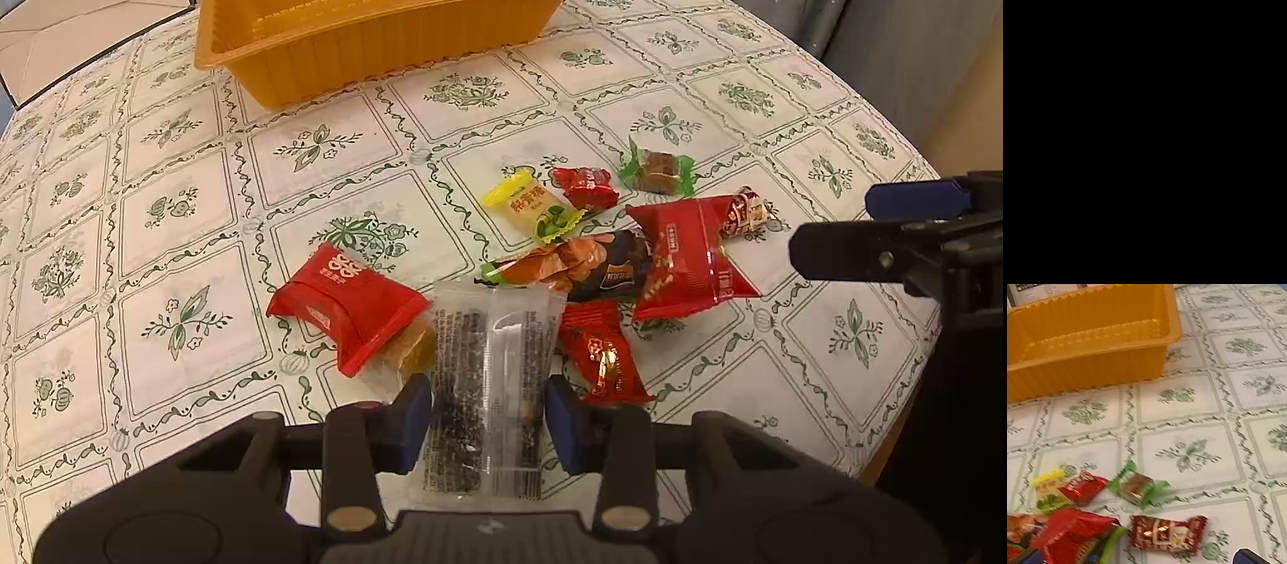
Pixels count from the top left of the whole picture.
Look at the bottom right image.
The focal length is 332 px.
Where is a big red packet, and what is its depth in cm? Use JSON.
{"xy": [1072, 544], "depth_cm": 19.6}
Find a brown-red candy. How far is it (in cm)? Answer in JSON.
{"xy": [1164, 532], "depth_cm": 21.5}
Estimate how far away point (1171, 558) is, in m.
0.219
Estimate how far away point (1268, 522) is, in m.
0.221
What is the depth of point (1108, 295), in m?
0.433
